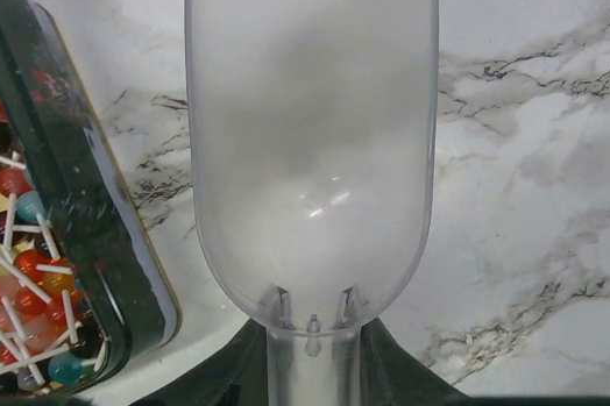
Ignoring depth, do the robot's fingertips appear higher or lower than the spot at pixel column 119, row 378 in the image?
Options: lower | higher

higher

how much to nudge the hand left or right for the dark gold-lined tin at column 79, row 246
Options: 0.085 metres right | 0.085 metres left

0.085 metres left

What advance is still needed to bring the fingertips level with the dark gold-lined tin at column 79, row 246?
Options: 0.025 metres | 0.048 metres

0.025 metres

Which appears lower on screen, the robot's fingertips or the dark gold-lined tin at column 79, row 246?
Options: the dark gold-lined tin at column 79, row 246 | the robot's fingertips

the robot's fingertips

